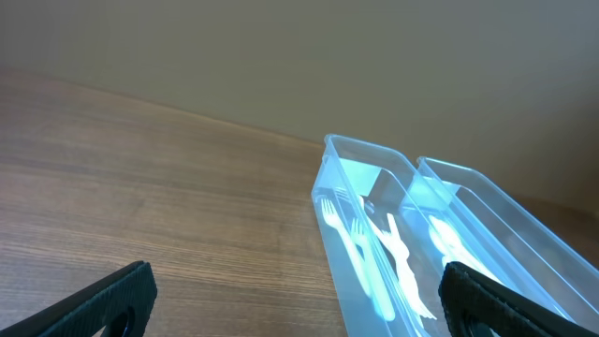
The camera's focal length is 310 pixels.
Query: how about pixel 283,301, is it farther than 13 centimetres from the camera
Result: Yep
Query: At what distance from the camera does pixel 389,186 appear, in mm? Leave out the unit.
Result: 491
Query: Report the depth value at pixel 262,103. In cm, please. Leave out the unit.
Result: 59.9
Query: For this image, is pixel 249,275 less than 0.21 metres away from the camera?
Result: Nope
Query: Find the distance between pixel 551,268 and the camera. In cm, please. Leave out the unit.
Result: 38.3
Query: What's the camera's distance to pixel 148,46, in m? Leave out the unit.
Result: 0.524
